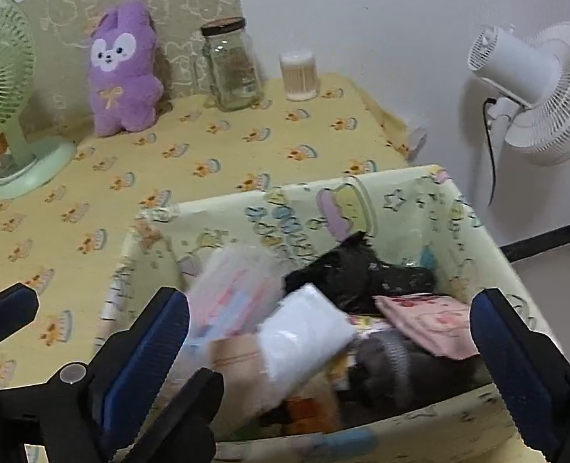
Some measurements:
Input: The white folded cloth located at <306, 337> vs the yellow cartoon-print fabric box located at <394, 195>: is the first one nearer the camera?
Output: Yes
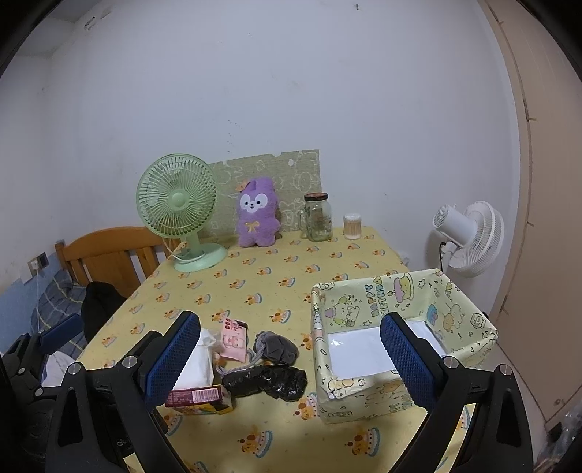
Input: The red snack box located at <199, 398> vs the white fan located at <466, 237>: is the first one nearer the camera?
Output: Yes
